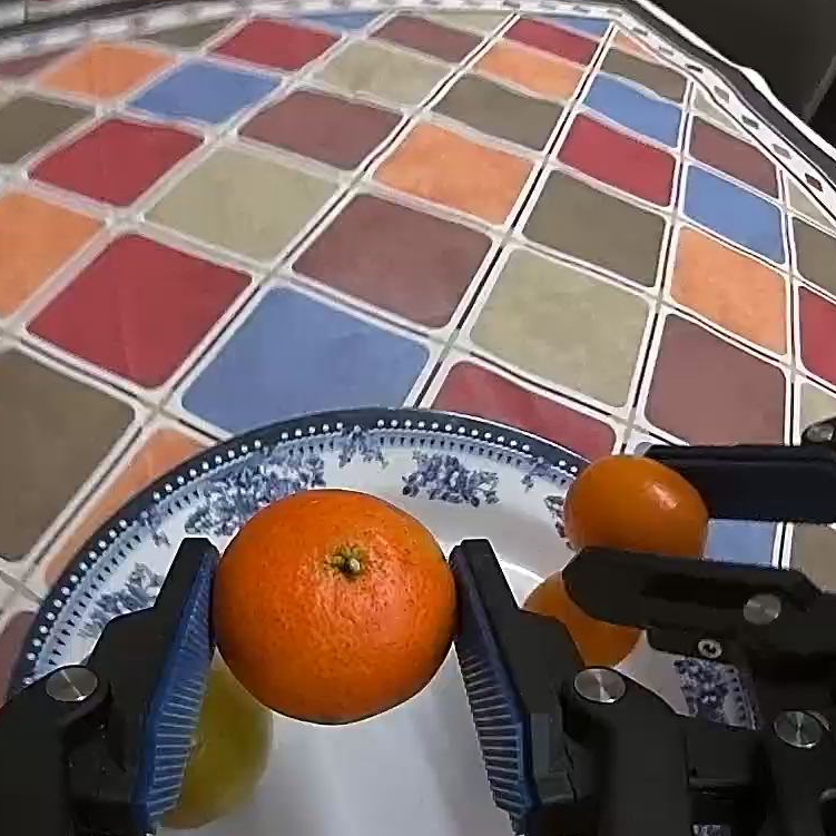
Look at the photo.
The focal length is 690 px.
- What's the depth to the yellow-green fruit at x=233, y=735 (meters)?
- 0.134 m.
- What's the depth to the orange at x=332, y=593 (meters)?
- 0.093 m.
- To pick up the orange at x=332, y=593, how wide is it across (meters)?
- 0.036 m.
